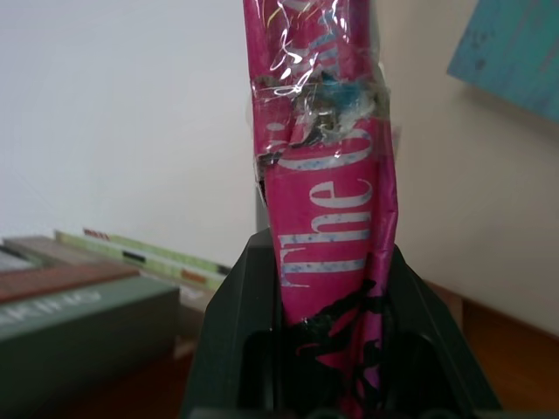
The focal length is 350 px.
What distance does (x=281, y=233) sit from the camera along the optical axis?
0.063 metres

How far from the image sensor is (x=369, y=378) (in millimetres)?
64

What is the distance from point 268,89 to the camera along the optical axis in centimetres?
6.4

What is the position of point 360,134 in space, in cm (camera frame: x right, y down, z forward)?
(1.4, -1.3, 6.0)

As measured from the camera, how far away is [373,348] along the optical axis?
6.4cm

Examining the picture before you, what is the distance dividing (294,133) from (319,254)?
22mm

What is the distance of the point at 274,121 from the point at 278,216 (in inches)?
0.69

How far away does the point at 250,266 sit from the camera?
71 millimetres

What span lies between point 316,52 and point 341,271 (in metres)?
0.039

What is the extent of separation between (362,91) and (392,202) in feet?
0.070

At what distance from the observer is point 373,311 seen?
64 mm

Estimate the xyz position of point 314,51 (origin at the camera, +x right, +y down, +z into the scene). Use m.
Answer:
(0.006, -0.028, 0.061)

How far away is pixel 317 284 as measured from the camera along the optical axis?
61 millimetres

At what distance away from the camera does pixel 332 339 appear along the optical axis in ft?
0.202

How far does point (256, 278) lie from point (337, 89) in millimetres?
38

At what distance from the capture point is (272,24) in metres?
0.064

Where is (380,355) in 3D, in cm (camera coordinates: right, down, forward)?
(1.9, 2.7, 6.4)
